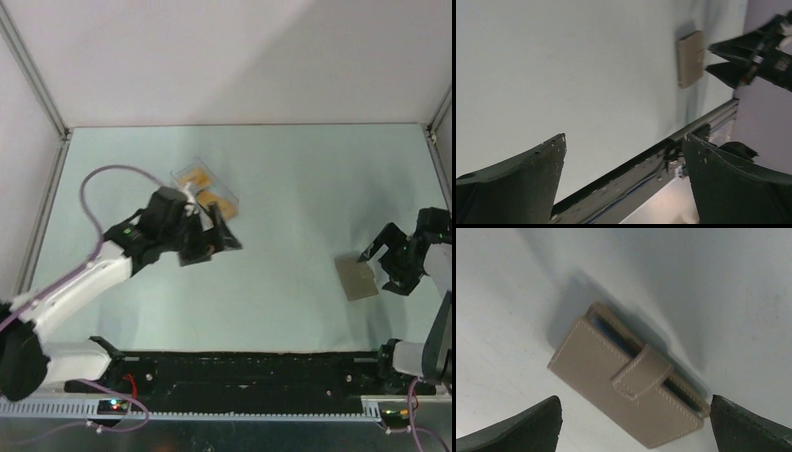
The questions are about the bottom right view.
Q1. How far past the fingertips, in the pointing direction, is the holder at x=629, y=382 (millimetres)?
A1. ~14 mm

